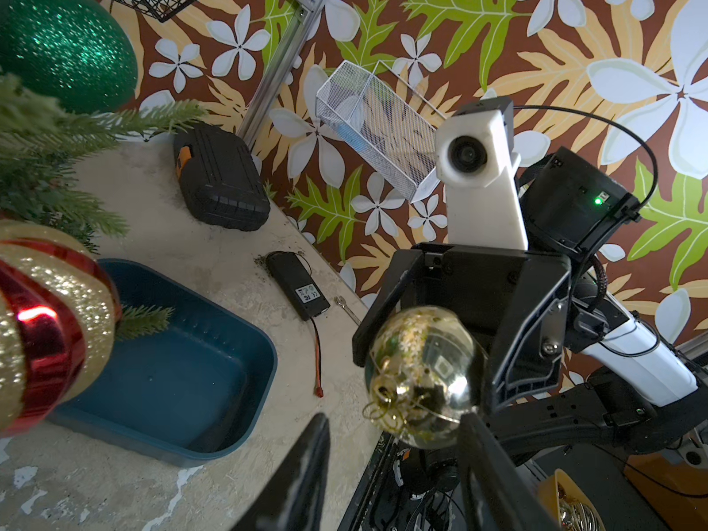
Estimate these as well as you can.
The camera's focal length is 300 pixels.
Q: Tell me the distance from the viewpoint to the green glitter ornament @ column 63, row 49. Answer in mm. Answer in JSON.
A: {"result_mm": 141}
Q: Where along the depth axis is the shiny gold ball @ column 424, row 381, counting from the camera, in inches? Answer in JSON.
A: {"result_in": 4.4}
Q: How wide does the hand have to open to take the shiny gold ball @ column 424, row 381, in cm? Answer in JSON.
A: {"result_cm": 4.7}
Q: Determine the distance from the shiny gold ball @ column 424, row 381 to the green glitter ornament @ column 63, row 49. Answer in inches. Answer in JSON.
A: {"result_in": 8.6}
